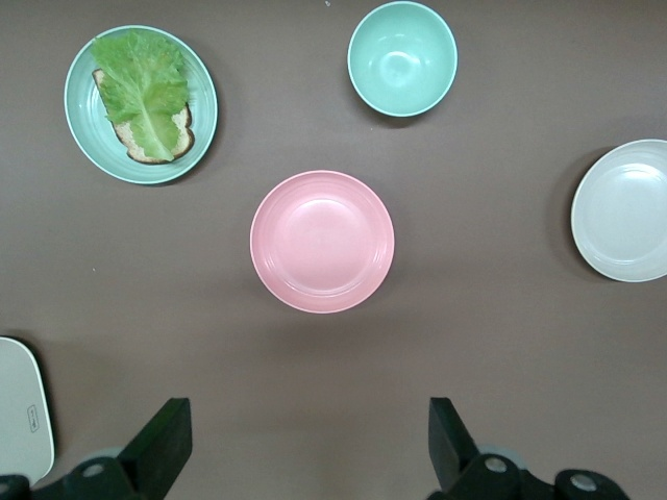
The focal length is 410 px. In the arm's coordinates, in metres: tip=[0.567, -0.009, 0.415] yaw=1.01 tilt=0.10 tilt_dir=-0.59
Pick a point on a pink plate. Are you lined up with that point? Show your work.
Pink plate: pixel (321, 243)
Spot straight below the gripper: (330, 244)
Gap right in the image ≈ -0.012 m
Gap up in the image ≈ 0.003 m
Image right, in the arm's axes = (cos(yaw), sin(yaw)) = (cos(1.01), sin(1.01)) = (0.532, 0.847)
Image up, in the arm's axes = (-sin(yaw), cos(yaw)) = (-0.847, 0.532)
Move = gap right × image right + gap up × image up = -0.012 × (0.532, 0.847) + 0.003 × (-0.847, 0.532) = (-0.009, -0.009) m
Goal = tip + move = (0.567, -0.009) + (-0.009, -0.009) = (0.558, -0.018) m
Distance to move = √((-0.009)² + (-0.009)²) = 0.013 m
Lined up (within 0.02 m)? 0.013 < 0.02, so yes
